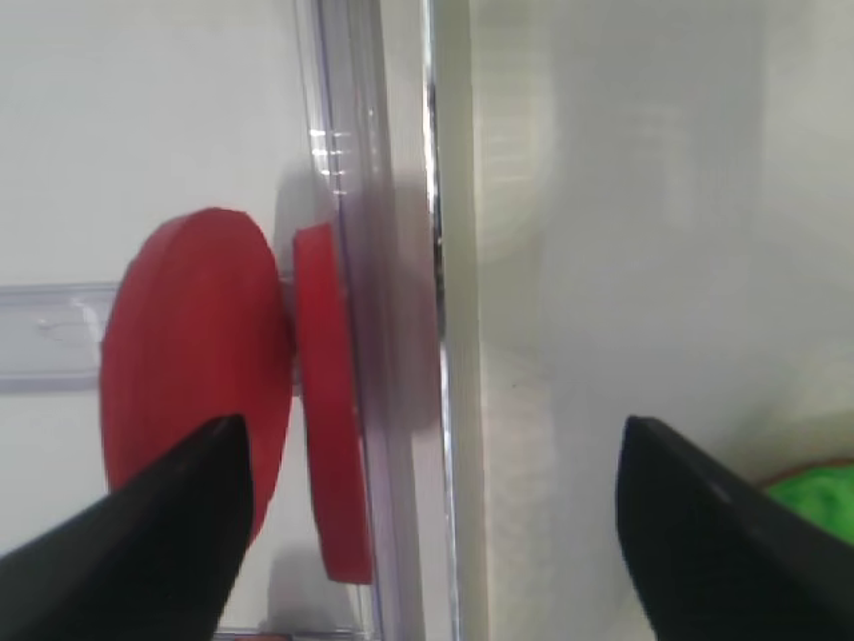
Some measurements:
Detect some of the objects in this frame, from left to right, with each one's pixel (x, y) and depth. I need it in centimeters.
1. red disc: [196, 333], 13.0 cm
2. red disc: [324, 346], 11.5 cm
3. green object: [823, 497], 17.2 cm

